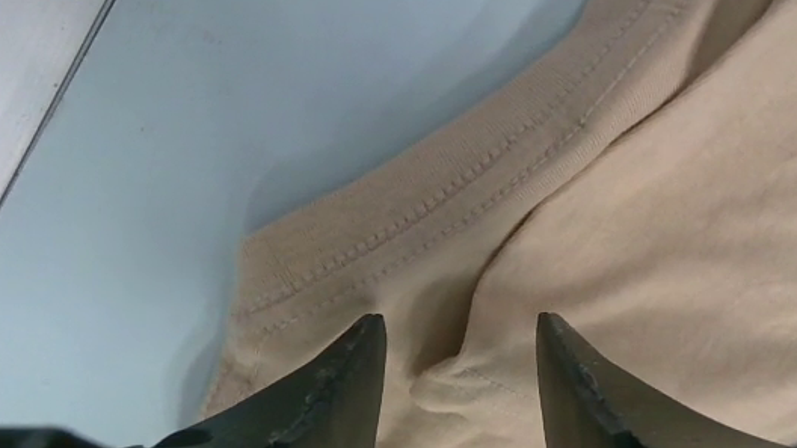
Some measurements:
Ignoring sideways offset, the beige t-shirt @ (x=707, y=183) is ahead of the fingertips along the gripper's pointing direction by 0.043 m.
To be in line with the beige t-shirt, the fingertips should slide 0.072 m right.
